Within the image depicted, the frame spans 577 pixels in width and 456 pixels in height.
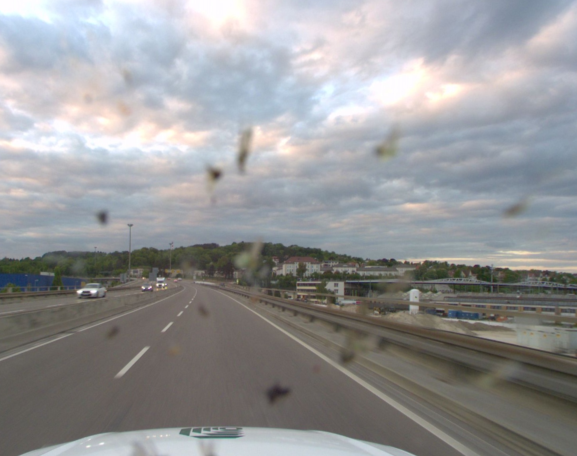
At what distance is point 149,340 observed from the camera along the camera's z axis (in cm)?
949

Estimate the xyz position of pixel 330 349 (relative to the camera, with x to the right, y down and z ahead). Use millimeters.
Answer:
(896, 2639, 8654)

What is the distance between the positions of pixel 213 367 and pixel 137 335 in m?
4.99

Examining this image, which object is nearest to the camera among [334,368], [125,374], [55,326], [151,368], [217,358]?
[125,374]

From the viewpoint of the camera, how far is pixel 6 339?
8532mm

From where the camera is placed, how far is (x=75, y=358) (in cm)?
690

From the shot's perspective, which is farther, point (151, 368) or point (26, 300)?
point (26, 300)

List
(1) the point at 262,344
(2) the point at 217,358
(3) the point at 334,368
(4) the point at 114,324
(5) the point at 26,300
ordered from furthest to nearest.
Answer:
1. (5) the point at 26,300
2. (4) the point at 114,324
3. (1) the point at 262,344
4. (2) the point at 217,358
5. (3) the point at 334,368

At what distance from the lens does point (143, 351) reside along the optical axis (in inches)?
311

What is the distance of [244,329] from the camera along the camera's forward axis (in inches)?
482

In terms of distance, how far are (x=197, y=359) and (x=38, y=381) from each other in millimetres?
2903

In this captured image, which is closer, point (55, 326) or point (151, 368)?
point (151, 368)

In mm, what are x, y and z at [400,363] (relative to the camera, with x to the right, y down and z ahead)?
(1768, 2166, 6515)

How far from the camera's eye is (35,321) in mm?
10529

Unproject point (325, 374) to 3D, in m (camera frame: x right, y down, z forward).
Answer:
(0.60, 2.39, 6.44)

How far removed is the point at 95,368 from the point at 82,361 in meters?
0.79

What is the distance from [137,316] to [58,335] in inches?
254

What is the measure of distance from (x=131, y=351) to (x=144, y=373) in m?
2.10

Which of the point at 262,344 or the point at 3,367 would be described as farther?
the point at 262,344

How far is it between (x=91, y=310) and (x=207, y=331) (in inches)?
307

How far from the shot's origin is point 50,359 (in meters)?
6.84

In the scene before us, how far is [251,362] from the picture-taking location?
697cm

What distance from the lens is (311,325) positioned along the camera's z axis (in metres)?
11.9
